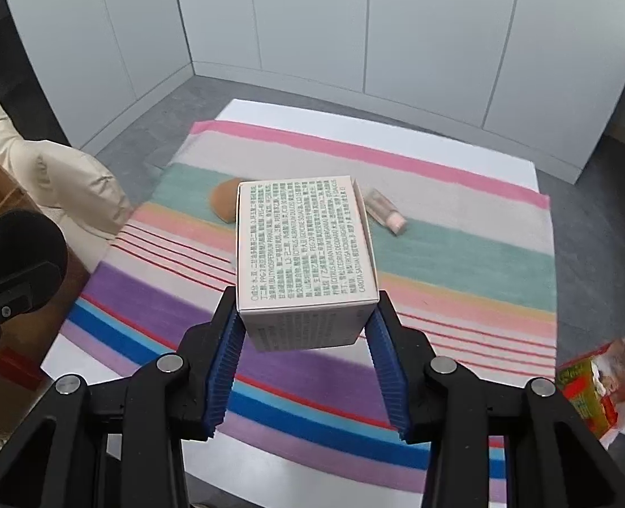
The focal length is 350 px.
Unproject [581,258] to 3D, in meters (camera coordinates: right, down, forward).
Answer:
(0.867, 0.047, 0.879)

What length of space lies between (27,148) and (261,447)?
0.590m

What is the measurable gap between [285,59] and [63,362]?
1.308 metres

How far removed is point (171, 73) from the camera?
138.2 centimetres

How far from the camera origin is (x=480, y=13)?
2.518 feet

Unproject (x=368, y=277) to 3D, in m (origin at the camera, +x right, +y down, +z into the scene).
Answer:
(0.017, 0.007, 0.104)

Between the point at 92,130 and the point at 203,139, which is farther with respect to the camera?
the point at 92,130

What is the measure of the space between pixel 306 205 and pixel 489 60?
111.6 centimetres

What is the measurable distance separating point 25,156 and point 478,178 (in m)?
0.745

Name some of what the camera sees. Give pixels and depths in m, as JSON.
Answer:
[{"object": "printed carton box", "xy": [304, 246], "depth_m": 0.109}]

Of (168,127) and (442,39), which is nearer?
(442,39)

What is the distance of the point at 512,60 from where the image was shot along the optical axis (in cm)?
83.6

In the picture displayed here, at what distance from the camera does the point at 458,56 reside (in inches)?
36.26

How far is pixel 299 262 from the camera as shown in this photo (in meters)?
0.106

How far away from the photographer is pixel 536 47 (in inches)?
29.71

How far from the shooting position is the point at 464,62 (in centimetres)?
93.0

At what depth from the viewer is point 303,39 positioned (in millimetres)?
1129
